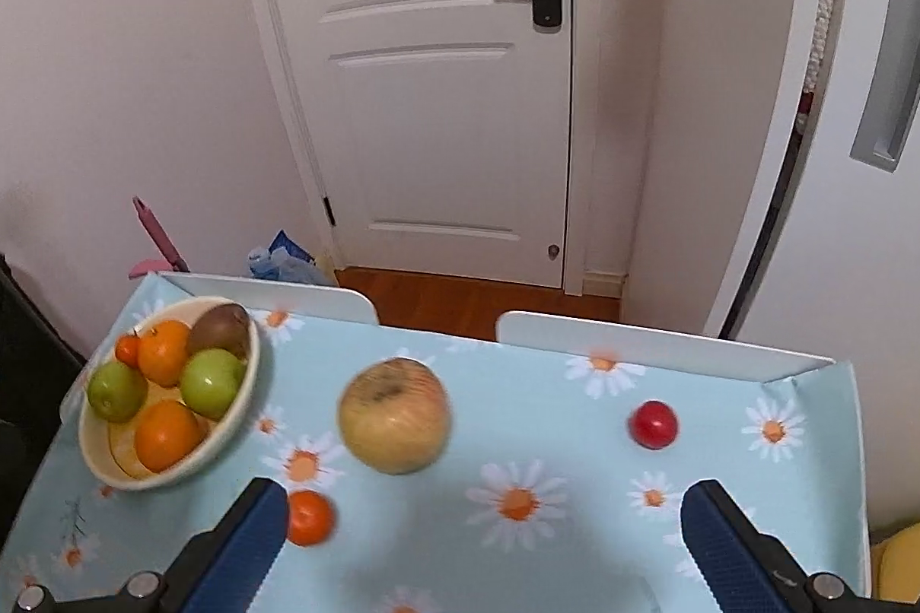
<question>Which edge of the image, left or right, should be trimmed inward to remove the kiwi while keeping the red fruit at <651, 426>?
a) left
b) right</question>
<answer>a) left</answer>
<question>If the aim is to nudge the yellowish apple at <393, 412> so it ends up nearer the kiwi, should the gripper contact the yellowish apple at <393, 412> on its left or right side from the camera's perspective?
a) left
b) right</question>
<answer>b) right</answer>
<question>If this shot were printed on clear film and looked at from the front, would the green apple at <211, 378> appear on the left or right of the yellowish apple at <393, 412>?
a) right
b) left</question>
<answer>b) left</answer>
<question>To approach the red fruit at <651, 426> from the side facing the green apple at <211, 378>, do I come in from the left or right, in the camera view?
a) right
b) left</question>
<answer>b) left</answer>
